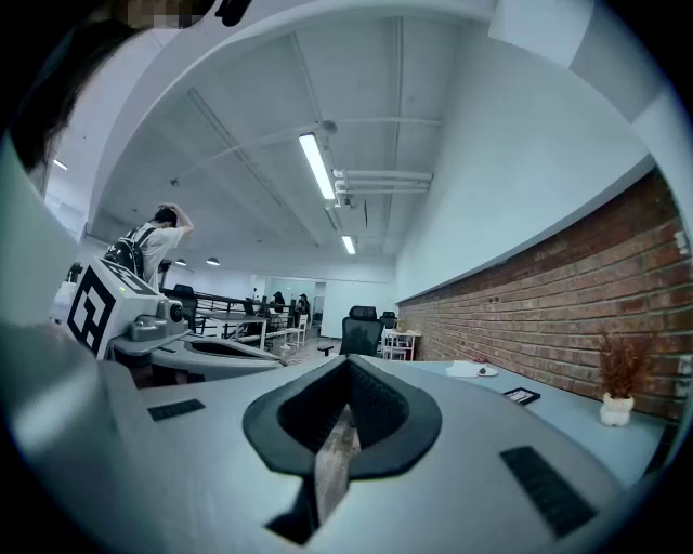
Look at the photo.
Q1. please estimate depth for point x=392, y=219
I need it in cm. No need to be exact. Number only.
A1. 344

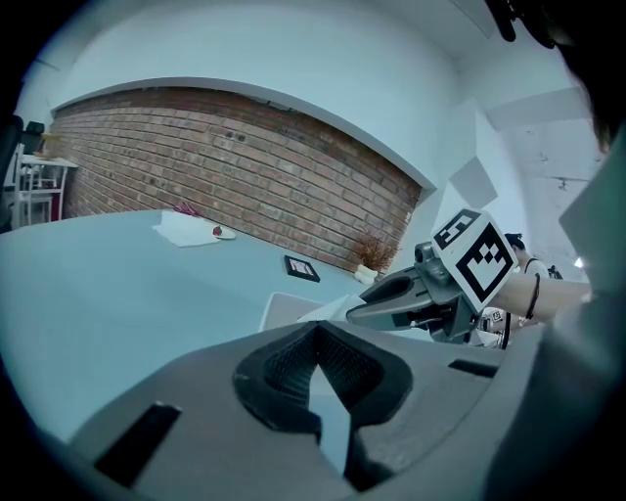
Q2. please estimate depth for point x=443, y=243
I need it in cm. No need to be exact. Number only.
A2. 13

